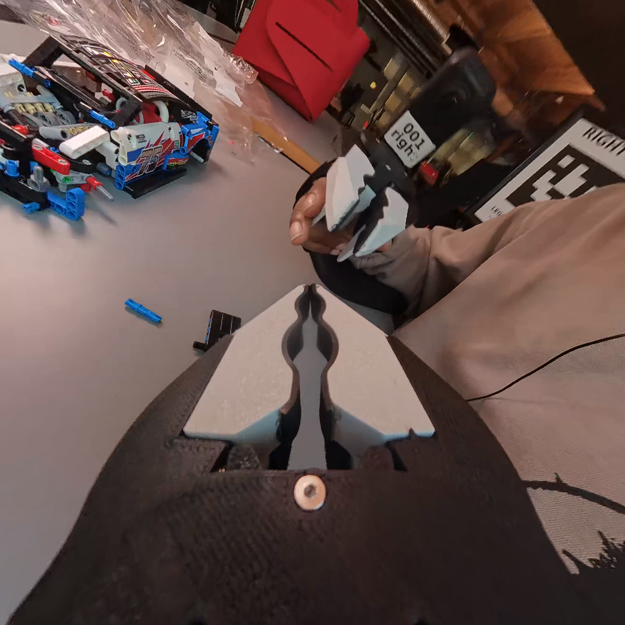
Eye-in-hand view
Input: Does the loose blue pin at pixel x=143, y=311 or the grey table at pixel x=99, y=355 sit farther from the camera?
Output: The loose blue pin lies farther out.
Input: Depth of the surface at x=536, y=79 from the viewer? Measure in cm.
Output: About 441.1 cm.
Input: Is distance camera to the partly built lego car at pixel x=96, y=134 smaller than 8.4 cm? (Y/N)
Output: N
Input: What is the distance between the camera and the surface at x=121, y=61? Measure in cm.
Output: It's roughly 24.5 cm from the lens.
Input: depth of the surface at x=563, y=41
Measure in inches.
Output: Roughly 111.2 in from the viewpoint.
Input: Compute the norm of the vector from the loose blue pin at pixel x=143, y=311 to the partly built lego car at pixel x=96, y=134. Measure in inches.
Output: That's roughly 6.0 in.
